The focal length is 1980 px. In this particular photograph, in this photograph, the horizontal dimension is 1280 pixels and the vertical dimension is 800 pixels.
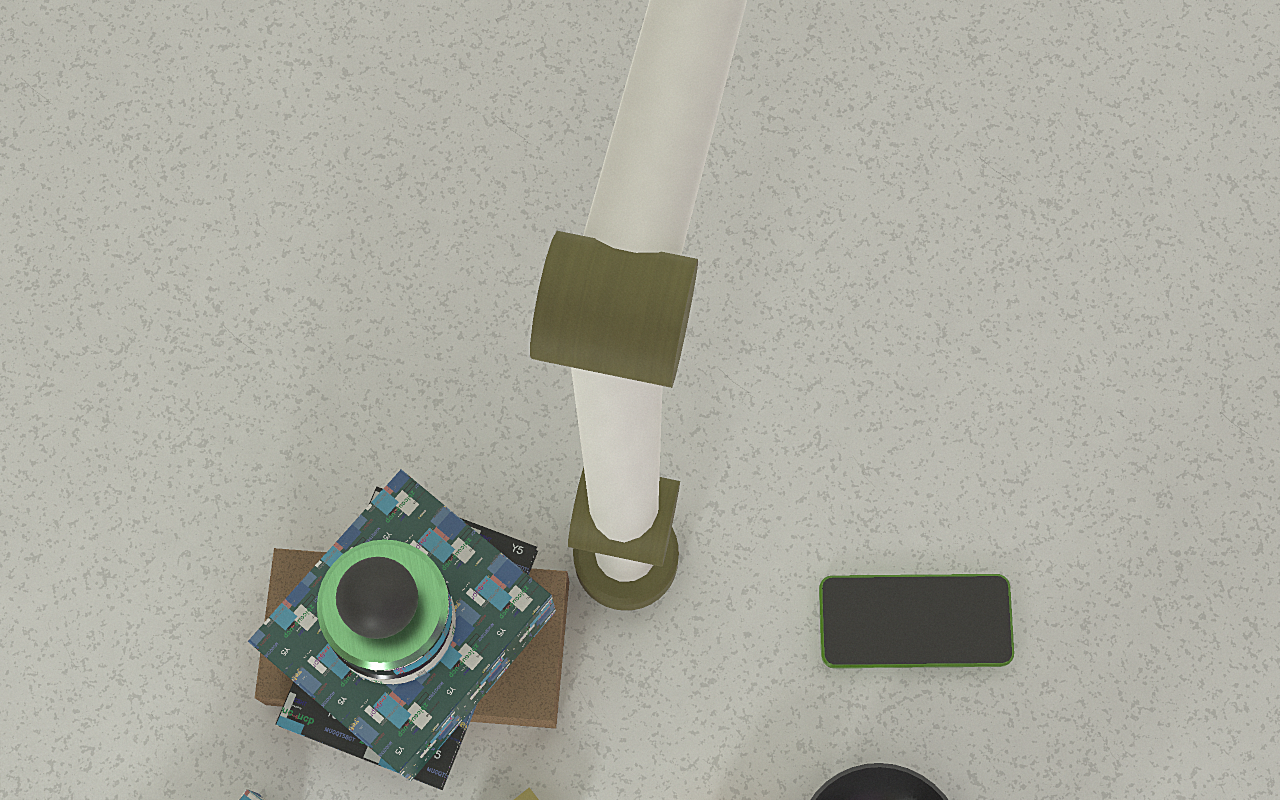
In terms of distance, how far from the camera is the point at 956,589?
1481mm

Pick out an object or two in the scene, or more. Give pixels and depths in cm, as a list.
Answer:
- ball (377,597): 122.8 cm

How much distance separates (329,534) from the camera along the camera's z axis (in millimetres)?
1500

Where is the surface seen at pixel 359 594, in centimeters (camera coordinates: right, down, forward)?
(-17.4, 12.0, 122.9)

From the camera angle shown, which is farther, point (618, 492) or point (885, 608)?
point (885, 608)

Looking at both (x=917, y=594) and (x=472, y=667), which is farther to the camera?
(x=917, y=594)

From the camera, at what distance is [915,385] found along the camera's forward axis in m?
1.531

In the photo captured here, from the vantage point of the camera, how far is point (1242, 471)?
1513mm

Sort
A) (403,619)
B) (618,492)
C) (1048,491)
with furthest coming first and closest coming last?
(1048,491) → (403,619) → (618,492)

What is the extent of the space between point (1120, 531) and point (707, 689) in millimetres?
335

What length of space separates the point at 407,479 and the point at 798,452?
31.7 cm

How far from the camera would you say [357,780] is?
1.452 meters

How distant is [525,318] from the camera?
5.069ft

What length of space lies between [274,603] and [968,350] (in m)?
0.561

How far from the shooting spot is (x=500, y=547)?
4.702 ft

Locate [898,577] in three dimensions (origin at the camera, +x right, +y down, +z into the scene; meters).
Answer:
(0.193, 0.133, 1.483)

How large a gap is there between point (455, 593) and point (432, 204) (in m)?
0.363

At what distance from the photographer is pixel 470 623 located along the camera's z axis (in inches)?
52.96
